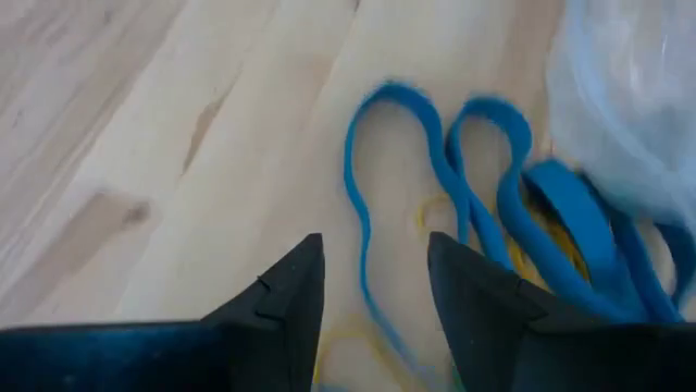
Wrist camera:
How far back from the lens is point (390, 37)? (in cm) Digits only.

20.3

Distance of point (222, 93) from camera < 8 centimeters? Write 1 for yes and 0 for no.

0

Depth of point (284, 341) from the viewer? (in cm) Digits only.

6.0

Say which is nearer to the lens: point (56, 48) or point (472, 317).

point (472, 317)

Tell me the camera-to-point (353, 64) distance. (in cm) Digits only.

19.3

